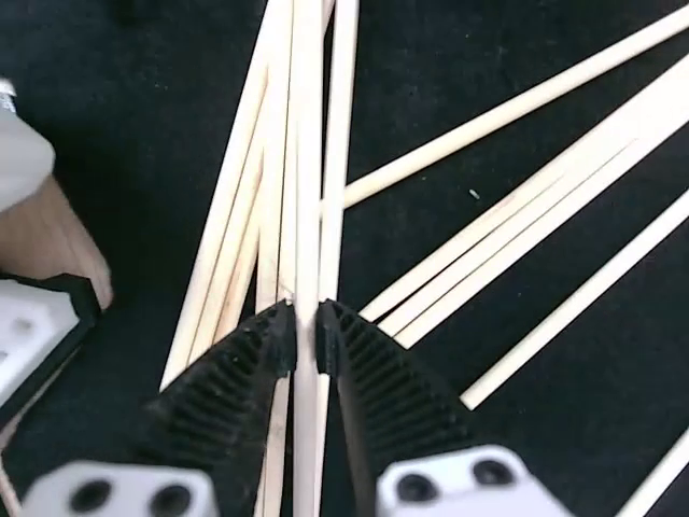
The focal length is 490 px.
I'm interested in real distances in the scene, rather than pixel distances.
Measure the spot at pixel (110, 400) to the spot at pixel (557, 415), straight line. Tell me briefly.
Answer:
About 14.2 cm apart.
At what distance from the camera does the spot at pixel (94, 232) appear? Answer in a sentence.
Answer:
Its depth is about 14.4 cm.
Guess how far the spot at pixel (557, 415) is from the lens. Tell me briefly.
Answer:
Maybe 16.1 cm.
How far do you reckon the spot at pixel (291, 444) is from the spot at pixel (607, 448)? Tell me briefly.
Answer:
Just about 10.6 cm.
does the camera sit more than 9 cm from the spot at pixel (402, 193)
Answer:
yes
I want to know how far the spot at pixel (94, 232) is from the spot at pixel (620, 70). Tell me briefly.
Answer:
Best guess: 16.3 cm.
